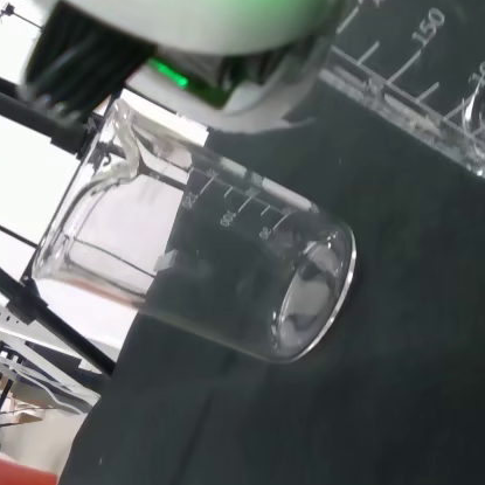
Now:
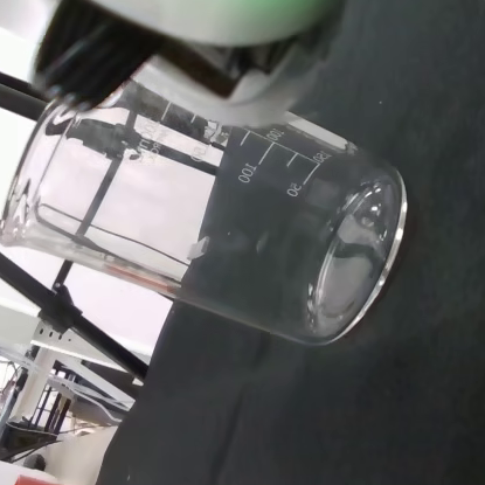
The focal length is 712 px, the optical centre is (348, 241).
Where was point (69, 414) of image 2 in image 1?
[10, 395]
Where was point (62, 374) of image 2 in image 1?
[4, 354]
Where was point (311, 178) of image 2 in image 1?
[279, 225]
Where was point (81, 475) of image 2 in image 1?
[44, 457]
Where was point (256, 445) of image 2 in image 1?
[223, 442]
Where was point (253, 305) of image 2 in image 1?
[227, 330]
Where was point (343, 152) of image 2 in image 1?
[306, 210]
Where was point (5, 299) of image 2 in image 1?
out of view
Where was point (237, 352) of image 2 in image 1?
[206, 359]
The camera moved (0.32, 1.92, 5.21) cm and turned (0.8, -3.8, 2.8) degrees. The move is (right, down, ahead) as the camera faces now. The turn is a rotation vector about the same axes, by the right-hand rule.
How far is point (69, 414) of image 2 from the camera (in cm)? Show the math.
In image 1: (10, 395)
Lens distortion: too large to triangulate
Depth by eye ≈ 320.6 cm
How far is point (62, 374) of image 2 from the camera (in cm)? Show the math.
In image 1: (4, 354)
Lens distortion: too large to triangulate
Depth by eye ≈ 283.0 cm
